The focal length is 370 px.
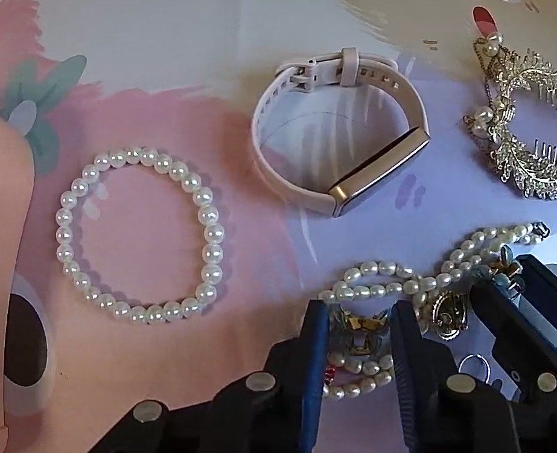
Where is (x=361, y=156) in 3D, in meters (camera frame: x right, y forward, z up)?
(0.033, 0.144, 0.028)

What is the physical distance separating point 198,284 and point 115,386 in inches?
2.26

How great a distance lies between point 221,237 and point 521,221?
0.128 m

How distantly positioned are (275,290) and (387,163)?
61 mm

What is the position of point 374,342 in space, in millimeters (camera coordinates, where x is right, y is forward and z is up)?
(34, 128, -43)

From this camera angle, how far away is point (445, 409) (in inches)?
2.70

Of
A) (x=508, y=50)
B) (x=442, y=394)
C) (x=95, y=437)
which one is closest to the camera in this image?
(x=442, y=394)

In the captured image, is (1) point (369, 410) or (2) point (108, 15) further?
(2) point (108, 15)

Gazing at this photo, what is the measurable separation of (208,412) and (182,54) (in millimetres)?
145

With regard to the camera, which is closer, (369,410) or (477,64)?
(369,410)

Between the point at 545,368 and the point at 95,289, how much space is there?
167 mm

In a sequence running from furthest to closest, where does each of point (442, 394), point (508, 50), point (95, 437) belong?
point (508, 50) > point (95, 437) > point (442, 394)

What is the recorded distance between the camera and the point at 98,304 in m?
0.136

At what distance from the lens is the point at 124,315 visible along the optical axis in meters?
0.135

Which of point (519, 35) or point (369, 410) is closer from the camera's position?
point (369, 410)

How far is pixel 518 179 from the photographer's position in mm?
138

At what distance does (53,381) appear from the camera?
132mm

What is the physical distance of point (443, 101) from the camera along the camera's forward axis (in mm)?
148

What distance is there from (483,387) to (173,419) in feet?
0.234

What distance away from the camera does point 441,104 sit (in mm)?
148

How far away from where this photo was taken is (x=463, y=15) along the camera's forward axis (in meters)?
0.157

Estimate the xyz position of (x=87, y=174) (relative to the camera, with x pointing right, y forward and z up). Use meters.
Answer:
(-0.081, 0.141, 0.021)

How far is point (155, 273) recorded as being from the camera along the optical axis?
13.9 centimetres
